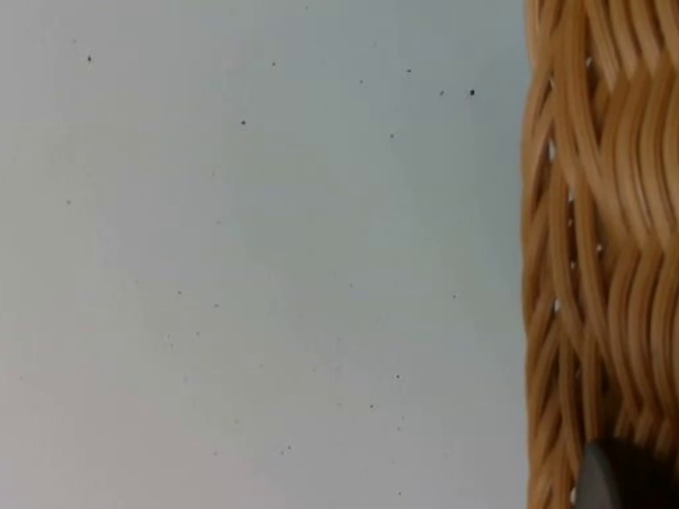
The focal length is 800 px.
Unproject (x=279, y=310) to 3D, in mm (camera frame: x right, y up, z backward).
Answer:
(-20, -19, -273)

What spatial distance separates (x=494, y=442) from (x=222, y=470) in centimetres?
9.9

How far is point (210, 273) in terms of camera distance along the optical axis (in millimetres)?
267

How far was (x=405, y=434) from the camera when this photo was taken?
0.283 metres

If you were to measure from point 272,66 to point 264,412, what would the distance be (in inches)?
4.61

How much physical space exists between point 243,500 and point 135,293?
76 millimetres

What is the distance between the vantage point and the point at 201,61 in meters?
0.270

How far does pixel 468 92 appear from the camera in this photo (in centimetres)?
29.5

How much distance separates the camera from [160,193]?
0.263 meters

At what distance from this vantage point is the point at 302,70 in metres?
0.278

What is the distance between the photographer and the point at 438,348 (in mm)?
287

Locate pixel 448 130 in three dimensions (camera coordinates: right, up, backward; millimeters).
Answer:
(39, 45, -291)

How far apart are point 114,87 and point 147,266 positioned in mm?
58

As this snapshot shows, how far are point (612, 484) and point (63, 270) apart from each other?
0.196 m

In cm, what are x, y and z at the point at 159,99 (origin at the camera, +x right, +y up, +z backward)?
(-5.8, 5.0, -26.5)

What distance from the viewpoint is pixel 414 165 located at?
0.286 meters

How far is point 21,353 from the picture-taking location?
248 mm

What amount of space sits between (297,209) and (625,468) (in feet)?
0.610
